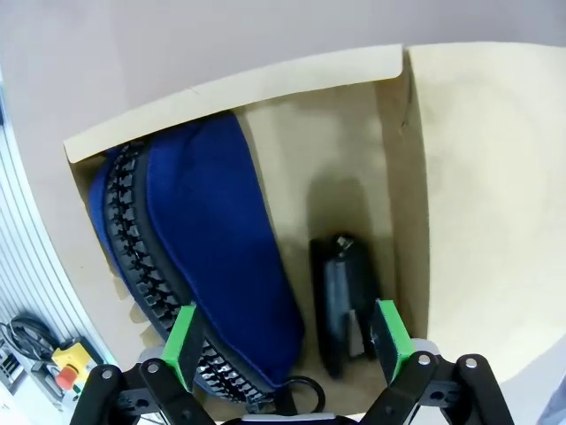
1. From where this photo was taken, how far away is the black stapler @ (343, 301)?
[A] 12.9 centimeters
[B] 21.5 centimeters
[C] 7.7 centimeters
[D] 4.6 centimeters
B
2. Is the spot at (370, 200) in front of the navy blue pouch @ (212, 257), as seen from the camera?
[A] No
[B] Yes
A
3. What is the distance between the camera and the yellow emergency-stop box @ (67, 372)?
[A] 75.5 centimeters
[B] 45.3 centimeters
B
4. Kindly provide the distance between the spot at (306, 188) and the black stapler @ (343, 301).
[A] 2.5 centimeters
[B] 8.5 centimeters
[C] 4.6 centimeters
B
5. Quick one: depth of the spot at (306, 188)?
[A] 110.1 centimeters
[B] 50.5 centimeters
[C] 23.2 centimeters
C
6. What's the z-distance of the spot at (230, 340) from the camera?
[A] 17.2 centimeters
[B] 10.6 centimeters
A
